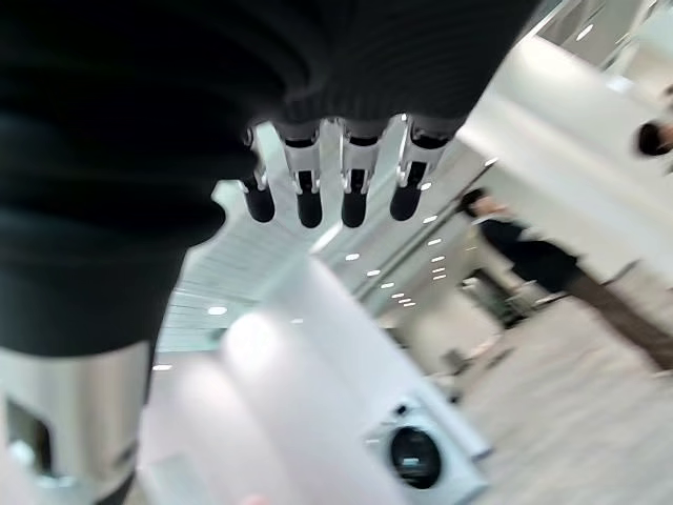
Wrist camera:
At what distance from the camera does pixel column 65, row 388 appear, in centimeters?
7 centimeters

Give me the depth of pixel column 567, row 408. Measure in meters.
2.12 meters

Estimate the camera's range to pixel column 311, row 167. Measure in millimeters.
157 millimeters

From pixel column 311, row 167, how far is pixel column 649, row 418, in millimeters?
2343 millimeters

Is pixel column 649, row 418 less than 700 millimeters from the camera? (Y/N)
N

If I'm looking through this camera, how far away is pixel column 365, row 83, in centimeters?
8 centimeters

